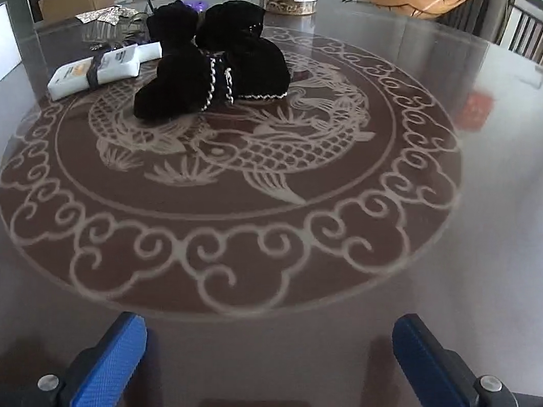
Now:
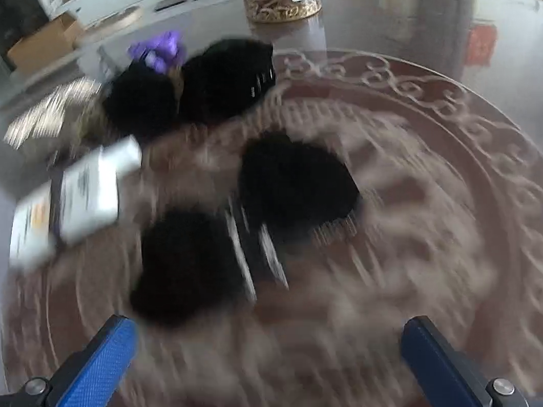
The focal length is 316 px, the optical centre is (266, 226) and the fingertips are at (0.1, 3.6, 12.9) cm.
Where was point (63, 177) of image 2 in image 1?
[104, 53]
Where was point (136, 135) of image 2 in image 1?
[161, 43]
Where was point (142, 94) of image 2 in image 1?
[177, 18]
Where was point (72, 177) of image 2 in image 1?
[111, 53]
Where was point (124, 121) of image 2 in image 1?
[157, 33]
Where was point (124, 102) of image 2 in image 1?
[162, 21]
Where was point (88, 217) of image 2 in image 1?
[120, 69]
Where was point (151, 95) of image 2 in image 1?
[183, 20]
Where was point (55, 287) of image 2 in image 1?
[74, 107]
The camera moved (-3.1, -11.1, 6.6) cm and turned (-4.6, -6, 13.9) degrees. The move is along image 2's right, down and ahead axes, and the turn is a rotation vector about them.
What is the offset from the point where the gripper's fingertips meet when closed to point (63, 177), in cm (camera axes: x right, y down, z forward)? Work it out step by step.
In image 1: (104, 53)
Lens distortion: too large to triangulate
Estimated depth ≈ 17.5 cm
Right of the camera ≈ -13.4 cm
Down from the camera ≈ -3.3 cm
Offset = (right, down, depth) − fingertips = (-13.4, -3.3, 17.5) − (0.1, 3.6, 12.9) = (-13.5, -6.9, 4.6) cm
Between the fingers? no
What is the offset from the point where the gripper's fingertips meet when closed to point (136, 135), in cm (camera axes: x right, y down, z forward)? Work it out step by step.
In image 1: (161, 43)
Lens distortion: too large to triangulate
Estimated depth ≈ 19.3 cm
Right of the camera ≈ -8.8 cm
Down from the camera ≈ -6.1 cm
Offset = (right, down, depth) − fingertips = (-8.8, -6.1, 19.3) − (0.1, 3.6, 12.9) = (-8.9, -9.7, 6.4) cm
Between the fingers? no
